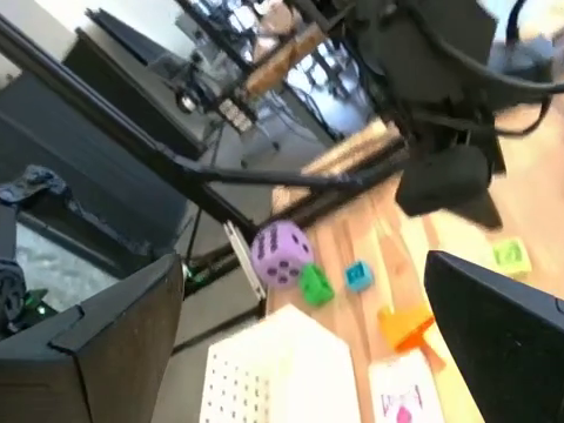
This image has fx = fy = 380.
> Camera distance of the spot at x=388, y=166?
Somewhere near 64.3 cm.
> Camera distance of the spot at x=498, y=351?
Somewhere near 7.8 cm.
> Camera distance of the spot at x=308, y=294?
Somewhere near 58.6 cm.
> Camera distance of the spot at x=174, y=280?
Somewhere near 9.6 cm.
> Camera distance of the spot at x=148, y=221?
Somewhere near 313.5 cm.
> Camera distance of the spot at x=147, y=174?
Somewhere near 333.0 cm.
